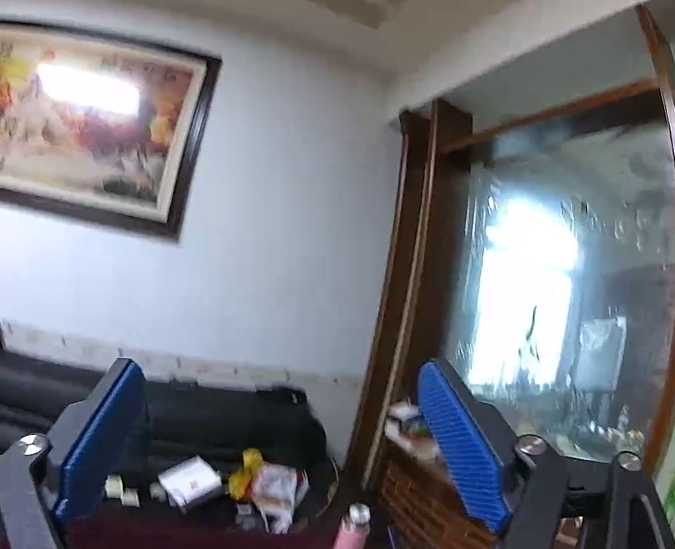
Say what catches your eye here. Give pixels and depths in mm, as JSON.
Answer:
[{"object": "bottle", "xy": [349, 539], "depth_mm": 773}, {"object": "box", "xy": [190, 481], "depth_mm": 1340}]

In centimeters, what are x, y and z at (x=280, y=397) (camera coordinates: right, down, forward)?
(-27.0, 61.1, 186.8)

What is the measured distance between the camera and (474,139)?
166.6 centimetres

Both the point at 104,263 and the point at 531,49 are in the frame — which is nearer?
the point at 531,49

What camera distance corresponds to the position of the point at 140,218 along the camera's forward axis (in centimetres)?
162.3

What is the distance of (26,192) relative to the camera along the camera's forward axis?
133.7cm

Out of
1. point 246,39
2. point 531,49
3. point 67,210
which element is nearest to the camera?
point 531,49

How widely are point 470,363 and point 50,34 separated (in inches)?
103.43

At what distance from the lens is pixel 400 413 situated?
59.61 inches

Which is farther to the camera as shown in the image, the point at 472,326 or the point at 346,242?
the point at 346,242

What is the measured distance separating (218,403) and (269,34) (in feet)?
6.59

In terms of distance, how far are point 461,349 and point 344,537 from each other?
113.1 cm

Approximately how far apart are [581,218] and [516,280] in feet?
1.31

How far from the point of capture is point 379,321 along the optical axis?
199.3cm

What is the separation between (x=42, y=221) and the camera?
139.5 cm

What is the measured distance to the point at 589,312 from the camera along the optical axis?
4.057ft

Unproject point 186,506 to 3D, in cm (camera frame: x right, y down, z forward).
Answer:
(-53.7, 89.2, 121.9)

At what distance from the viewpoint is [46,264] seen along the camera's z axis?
1.41 m
